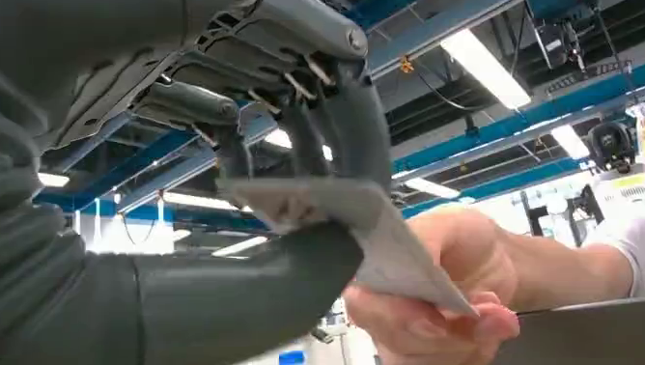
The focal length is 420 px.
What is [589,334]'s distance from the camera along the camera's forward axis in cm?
24.5

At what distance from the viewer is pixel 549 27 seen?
6.128ft

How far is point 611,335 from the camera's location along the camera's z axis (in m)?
0.238

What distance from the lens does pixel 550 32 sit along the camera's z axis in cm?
186.3

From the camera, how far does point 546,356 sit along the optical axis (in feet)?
0.854

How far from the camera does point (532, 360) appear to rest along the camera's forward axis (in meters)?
0.265

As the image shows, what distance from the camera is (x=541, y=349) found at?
0.262m
